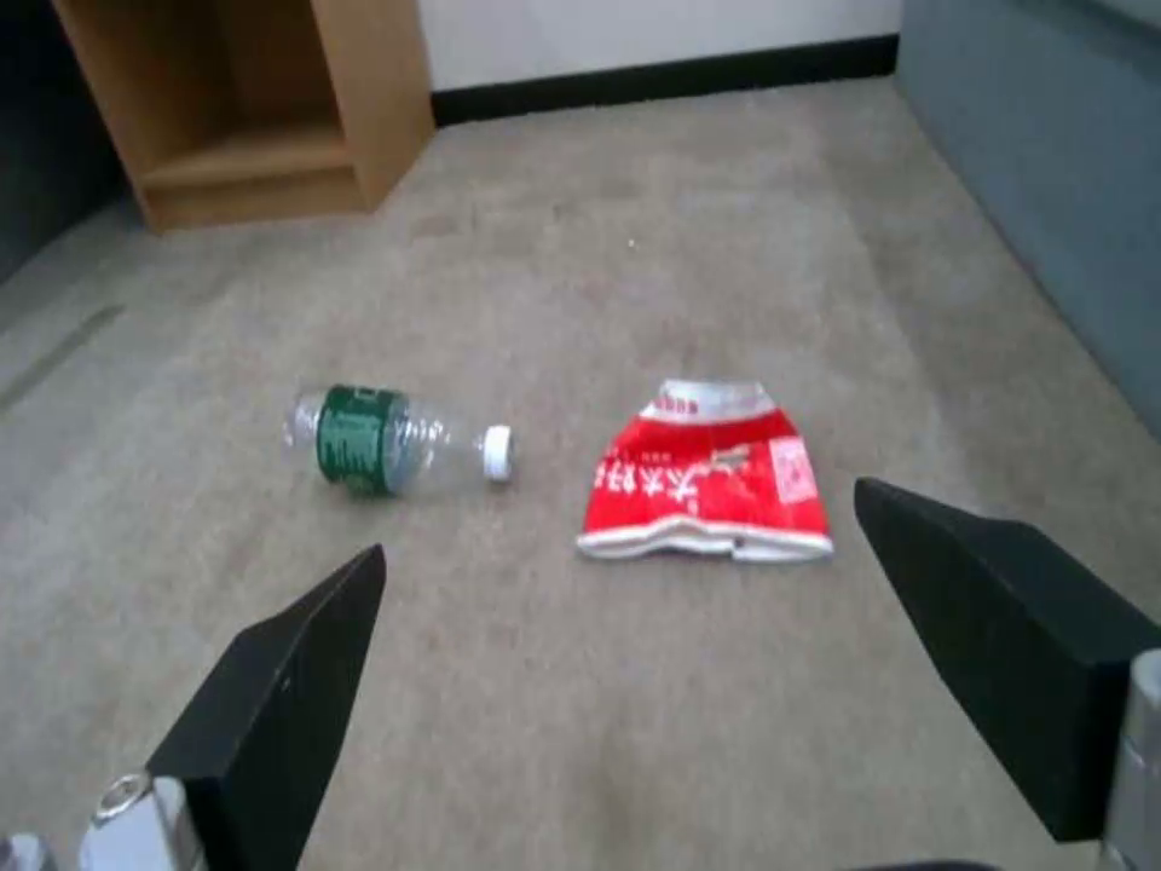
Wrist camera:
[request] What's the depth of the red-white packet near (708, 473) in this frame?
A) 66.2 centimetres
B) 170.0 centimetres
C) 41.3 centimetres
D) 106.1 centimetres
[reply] C) 41.3 centimetres
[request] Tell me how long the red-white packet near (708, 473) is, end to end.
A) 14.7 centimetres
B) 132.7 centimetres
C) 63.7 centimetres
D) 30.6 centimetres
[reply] A) 14.7 centimetres
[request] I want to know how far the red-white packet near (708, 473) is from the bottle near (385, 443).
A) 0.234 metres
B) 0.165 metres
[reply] A) 0.234 metres
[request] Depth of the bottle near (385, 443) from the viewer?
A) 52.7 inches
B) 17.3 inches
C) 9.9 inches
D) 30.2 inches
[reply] B) 17.3 inches
